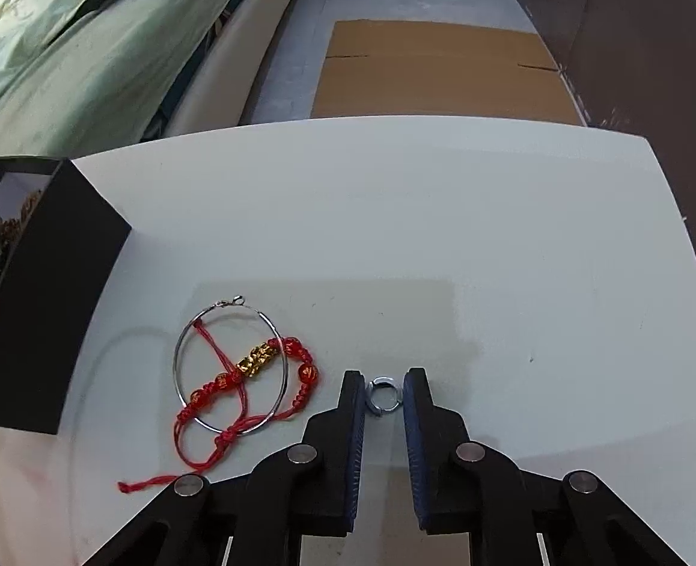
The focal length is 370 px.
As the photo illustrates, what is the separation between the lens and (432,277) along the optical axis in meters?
0.137

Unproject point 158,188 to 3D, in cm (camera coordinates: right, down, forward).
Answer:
(-10.0, -4.9, 17.2)

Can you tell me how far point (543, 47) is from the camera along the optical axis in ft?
2.788

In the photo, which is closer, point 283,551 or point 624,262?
point 283,551

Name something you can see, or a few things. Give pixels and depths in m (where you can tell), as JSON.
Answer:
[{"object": "small silver ring", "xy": [384, 395]}, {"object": "box", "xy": [44, 290]}, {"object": "white table", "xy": [435, 236], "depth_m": 0.143}, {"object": "thin silver hoop", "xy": [231, 365]}]

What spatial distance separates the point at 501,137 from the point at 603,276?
3.24 inches

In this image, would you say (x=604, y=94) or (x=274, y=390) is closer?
(x=274, y=390)

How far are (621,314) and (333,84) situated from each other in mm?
882

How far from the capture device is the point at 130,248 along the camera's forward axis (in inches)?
6.29

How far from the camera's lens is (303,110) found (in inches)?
31.37

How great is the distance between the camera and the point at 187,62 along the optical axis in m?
0.459

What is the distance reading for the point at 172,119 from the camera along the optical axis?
44.5 cm

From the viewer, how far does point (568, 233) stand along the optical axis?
5.36 inches

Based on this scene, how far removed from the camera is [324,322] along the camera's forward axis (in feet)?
0.443

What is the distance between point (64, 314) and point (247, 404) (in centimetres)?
9.5

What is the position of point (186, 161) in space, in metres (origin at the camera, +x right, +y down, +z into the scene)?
(-0.087, -0.064, 0.177)

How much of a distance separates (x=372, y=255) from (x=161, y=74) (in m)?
0.430

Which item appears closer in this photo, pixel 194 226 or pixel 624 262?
pixel 624 262
